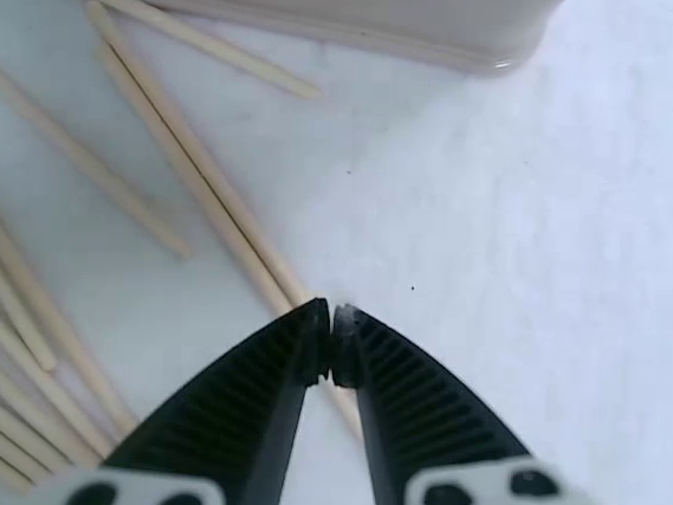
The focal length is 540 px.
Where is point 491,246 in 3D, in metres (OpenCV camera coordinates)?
(0.052, -0.002, 0.178)

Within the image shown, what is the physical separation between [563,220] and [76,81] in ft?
0.557

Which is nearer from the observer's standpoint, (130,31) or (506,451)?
(506,451)

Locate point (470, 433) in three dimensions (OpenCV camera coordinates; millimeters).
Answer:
(23, 31, 93)

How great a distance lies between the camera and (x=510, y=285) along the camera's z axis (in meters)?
0.177

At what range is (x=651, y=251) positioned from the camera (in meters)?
0.176

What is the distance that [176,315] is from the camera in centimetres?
18.1

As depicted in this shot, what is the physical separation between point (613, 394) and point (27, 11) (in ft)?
0.769

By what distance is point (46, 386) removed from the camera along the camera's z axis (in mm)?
181

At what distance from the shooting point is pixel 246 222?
18.0 cm

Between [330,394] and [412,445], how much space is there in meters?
0.091

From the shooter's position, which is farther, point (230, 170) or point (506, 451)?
point (230, 170)

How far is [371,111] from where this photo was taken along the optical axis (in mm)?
179

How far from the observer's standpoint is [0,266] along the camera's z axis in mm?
183

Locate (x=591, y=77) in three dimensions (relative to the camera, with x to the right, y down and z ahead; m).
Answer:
(0.085, -0.058, 0.177)

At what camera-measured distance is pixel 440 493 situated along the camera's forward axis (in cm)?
7.8

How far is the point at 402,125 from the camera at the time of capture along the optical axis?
17.9 cm

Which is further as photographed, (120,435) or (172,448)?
(120,435)

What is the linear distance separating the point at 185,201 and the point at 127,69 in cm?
4.8

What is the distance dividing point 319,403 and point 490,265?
0.073 m

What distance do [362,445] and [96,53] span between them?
15.8cm
